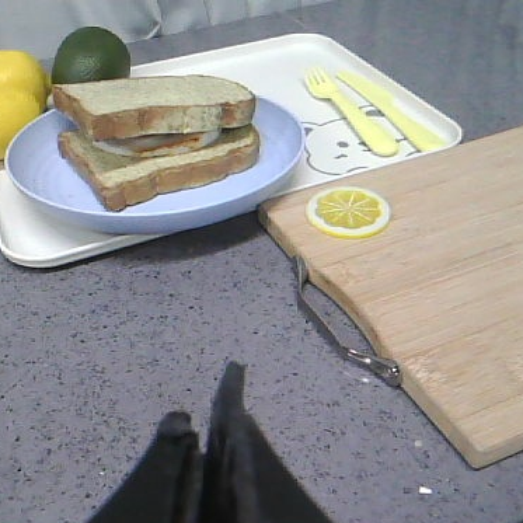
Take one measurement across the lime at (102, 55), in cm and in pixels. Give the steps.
Real span ~ 6.4 cm
Edge pixels: (56, 55), (129, 55)
Span in pixels = 129 - 56 = 73 px
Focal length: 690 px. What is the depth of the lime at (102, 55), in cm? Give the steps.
Distance = focal length * real span / span in pixels = 690 * 6.4 / 73 = 60.5 cm
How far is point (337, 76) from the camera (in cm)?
66.6
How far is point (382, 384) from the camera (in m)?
0.382
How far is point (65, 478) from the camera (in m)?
0.346
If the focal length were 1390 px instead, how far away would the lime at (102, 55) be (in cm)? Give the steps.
Distance = focal length * real span / span in pixels = 1390 * 6.4 / 73 = 121.9 cm
